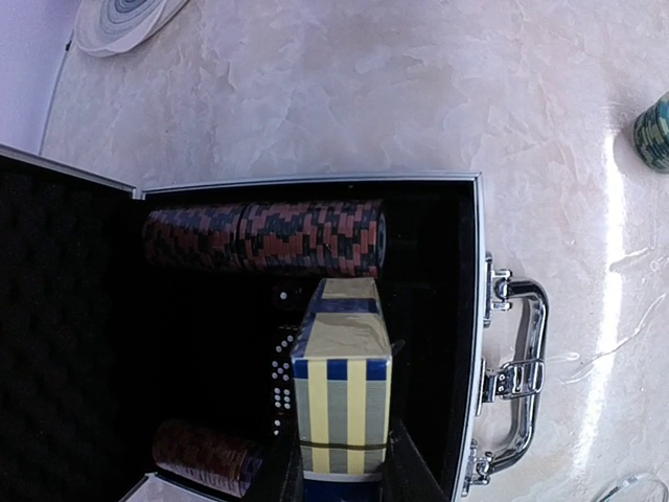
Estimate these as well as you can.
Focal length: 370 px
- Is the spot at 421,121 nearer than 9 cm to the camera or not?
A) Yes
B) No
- B) No
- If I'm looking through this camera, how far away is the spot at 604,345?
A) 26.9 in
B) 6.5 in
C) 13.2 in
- B) 6.5 in
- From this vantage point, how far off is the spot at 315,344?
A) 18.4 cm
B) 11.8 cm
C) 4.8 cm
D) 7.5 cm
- D) 7.5 cm
